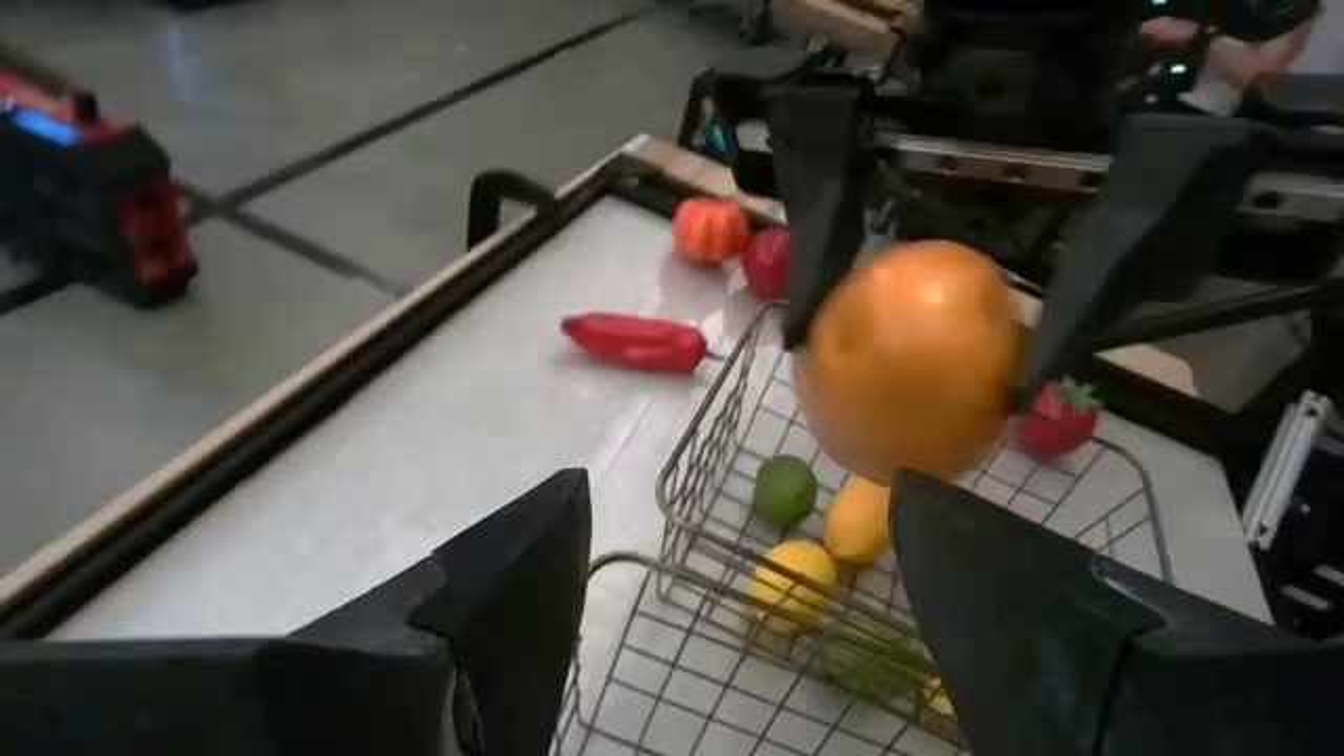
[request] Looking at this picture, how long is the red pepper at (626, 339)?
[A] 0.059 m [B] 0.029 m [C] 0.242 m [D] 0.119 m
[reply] [D]
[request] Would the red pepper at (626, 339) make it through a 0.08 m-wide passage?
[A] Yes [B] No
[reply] [A]
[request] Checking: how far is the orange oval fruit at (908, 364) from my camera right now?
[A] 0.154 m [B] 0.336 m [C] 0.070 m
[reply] [A]
